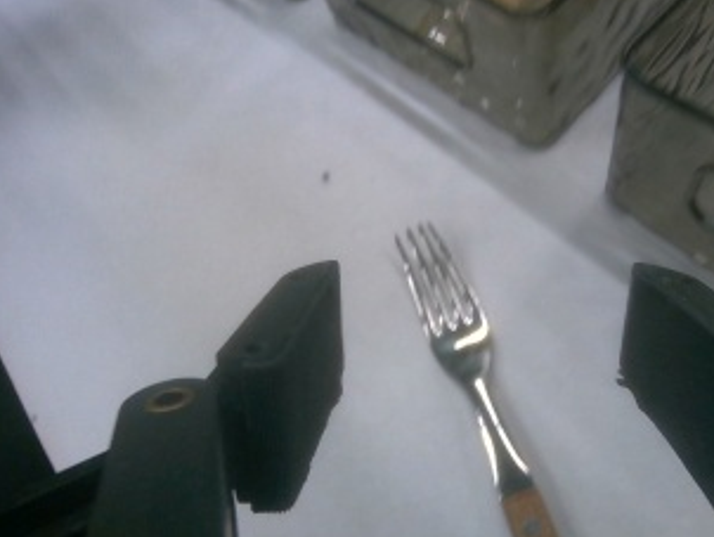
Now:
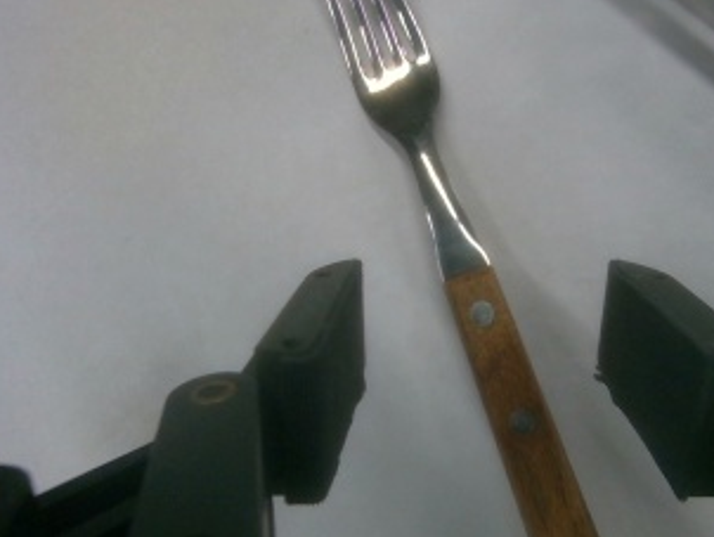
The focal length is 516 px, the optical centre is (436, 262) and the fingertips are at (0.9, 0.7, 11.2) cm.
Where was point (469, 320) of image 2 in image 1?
[521, 532]
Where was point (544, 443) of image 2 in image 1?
out of view
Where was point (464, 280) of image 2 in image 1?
[516, 499]
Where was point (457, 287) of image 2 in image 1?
[511, 505]
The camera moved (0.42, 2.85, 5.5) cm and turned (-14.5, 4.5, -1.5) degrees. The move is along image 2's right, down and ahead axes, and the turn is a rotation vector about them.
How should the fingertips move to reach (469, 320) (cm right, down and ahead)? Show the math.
Match in image 1: (521, 532)
Lens distortion: small
Corrected for the turn = (521, 532) rotated by (14.5, -4.5, 1.5) degrees = (469, 382)
Disparity in y = 382 − 320 = 62 px
Pixels from centre = 382 − 262 = 120 px
Depth = (focal length × move down − pixels from centre × move ahead) ÷ disparity = (516 × 2.85 − 120 × 5.5) ÷ 62 = (1470.6 − 660) ÷ 62 = 810.6 ÷ 62 = 13.1 cm
Right of the camera = (x − centre x) × depth ÷ focal length = (469 − 436) × 13.1 ÷ 516 = 0.8 cm
Down from the camera = (y − centre y) × depth ÷ focal length = (320 − 262) × 13.1 ÷ 516 = 1.5 cm
Offset = (right, down, depth) − fingertips = (0.8, 1.5, 13.1) − (0.9, 0.7, 11.2) = (-0.1, 0.8, 1.9) cm
Between the fingers? no
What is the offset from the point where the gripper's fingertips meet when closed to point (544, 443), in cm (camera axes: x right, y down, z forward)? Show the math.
Match in image 1: out of view, so can't triangulate
Depth ≈ 12.1 cm
Right of the camera = (x − centre x) × depth ÷ focal length = (544 − 436) × 12.1 ÷ 516 = 2.5 cm
Down from the camera = (y − centre y) × depth ÷ focal length = (443 − 262) × 12.1 ÷ 516 = 4.2 cm
Offset = (right, down, depth) − fingertips = (2.5, 4.2, 12.1) − (0.9, 0.7, 11.2) = (1.6, 3.5, 0.9) cm
Between the fingers? no
